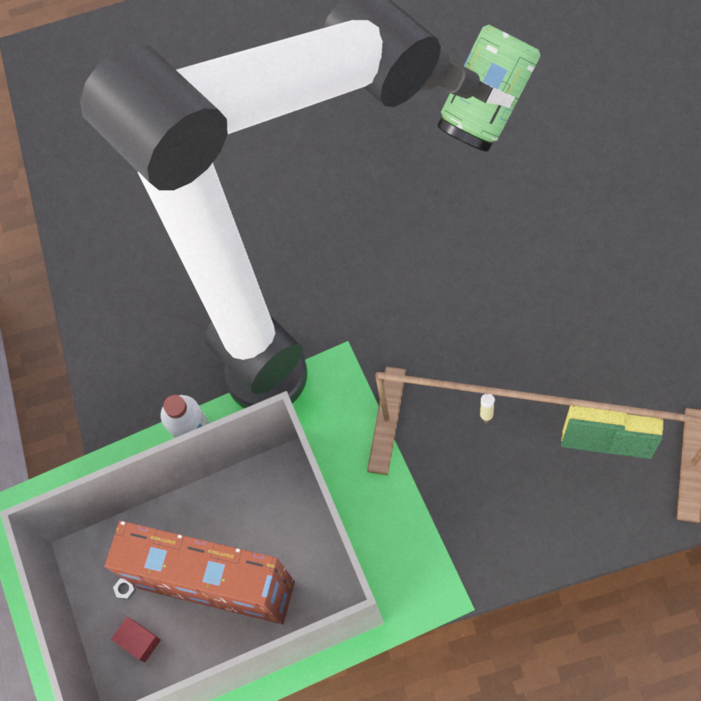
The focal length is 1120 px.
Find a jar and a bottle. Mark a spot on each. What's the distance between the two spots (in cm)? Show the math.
Jar: pixel (498, 71), depth ≈ 146.4 cm
Bottle: pixel (182, 415), depth ≈ 153.8 cm
Gap across the image ≈ 62.0 cm
Depth gap = 153.8 - 146.4 = 7.4 cm
Distance = √(gap across the image² + depth gap²) = √(62.0² + 7.4²) = 62.4 cm
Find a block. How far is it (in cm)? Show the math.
Location: (135, 639)
Edges: (119, 628), (152, 651)
Size in the image = √((152 - 119)² + (651 - 628)²) = 40 px
Actual size ≈ 5.5 cm
Distance from the camera = focal length · actual size / size in the image = 1120 · 5.5 / 40 = 154.0 cm
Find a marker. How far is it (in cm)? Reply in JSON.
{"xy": [487, 407], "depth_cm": 144.0}
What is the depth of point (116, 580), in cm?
156.9
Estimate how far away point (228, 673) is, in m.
1.377
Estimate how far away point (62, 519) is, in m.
1.533
